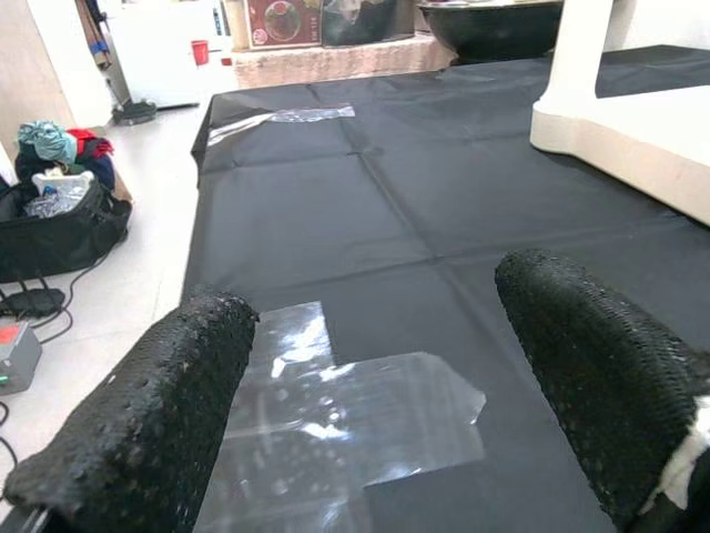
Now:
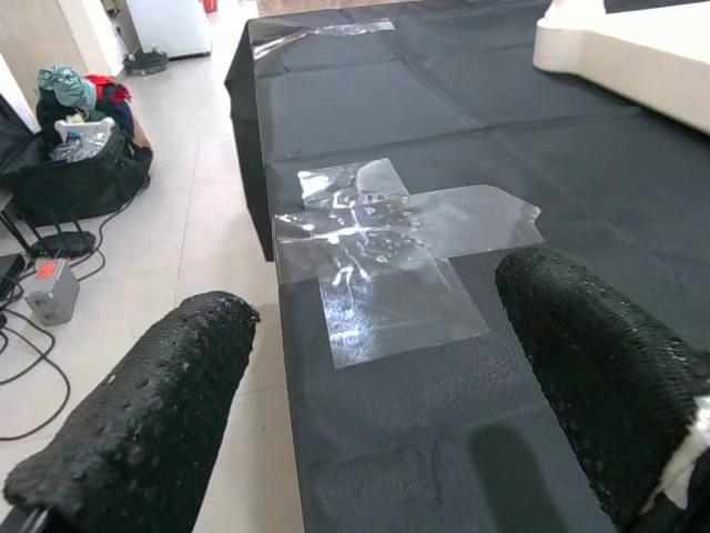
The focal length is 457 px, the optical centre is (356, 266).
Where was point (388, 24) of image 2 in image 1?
[349, 110]
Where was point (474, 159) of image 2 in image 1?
[416, 307]
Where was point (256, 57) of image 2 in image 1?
[210, 143]
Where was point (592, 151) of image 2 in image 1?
hidden
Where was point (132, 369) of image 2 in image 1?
on the gripper
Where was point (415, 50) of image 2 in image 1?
[374, 143]
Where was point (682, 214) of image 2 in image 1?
hidden
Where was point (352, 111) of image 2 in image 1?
[292, 227]
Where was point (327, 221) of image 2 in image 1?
hidden
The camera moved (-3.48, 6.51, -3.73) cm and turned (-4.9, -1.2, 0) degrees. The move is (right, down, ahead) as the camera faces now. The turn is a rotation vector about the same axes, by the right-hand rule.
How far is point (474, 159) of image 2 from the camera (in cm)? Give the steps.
Same point in image 1: (416, 307)
Lens distortion: small
Corrected for the turn = (416, 307) rotated by (4.9, 1.2, 0) degrees = (426, 268)
Disparity in y = 268 - 159 = 109 px
Pixels from centre = 268 - 266 = 2 px
Depth = (focal length * move down - pixels from centre * move ahead) / disparity = (457 * 6.51 - 2 * (-3.73)) / 109 = (2975.07 - (-7.46)) / 109 = 2982.53 / 109 = 27.4 cm
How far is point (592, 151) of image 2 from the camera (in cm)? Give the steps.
Same point in image 1: hidden, so can't triangulate
Depth by eye: about 26.8 cm
